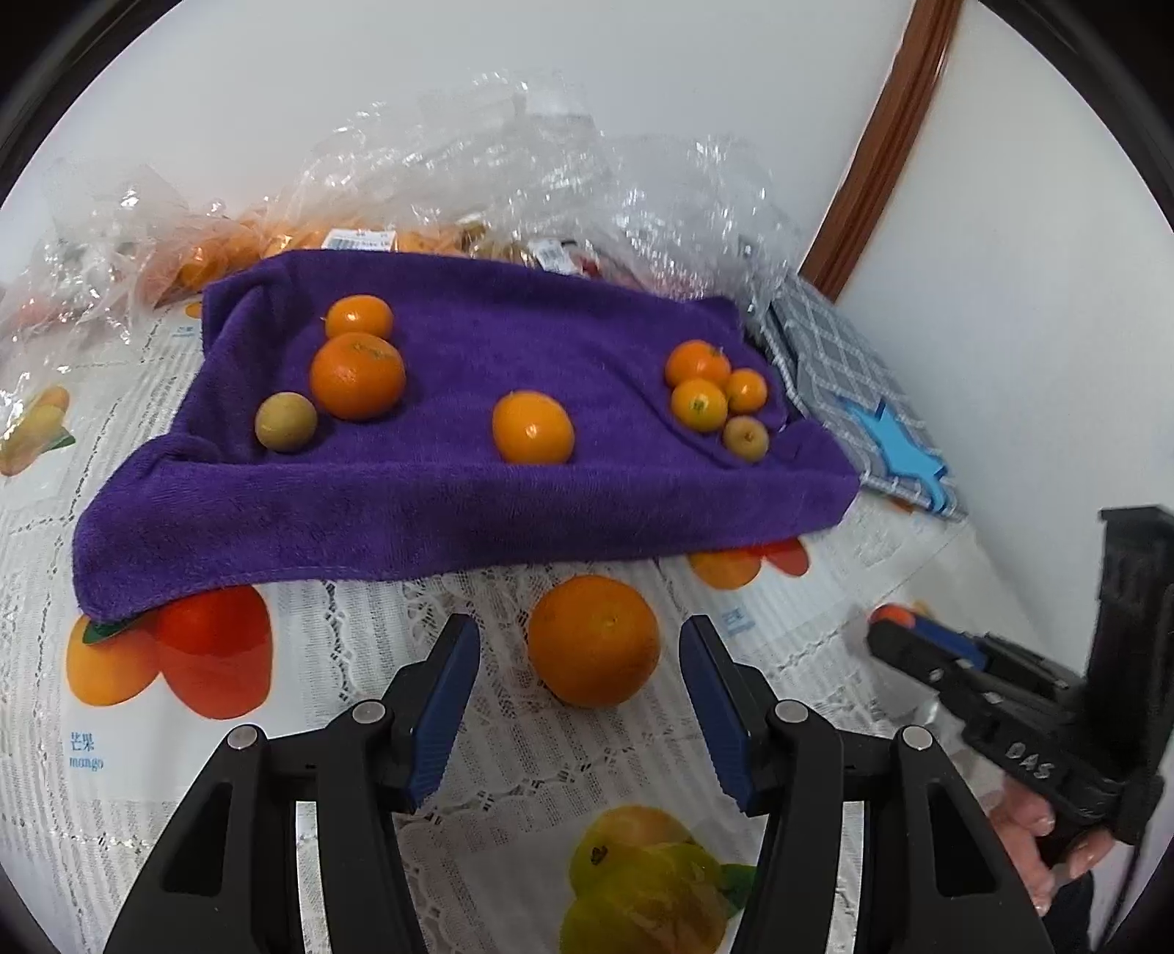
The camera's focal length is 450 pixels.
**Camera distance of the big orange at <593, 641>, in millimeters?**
Seen from the camera, the big orange at <593, 641> lies at a depth of 120 millimeters.

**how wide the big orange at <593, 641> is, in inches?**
The width of the big orange at <593, 641> is 1.6 inches.

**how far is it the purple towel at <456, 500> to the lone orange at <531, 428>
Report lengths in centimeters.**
Between the purple towel at <456, 500> and the lone orange at <531, 428>, the distance is 5.1 centimeters.

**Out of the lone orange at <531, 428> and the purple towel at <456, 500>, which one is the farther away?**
Depth comparison of the lone orange at <531, 428> and the purple towel at <456, 500>: the farther is the lone orange.

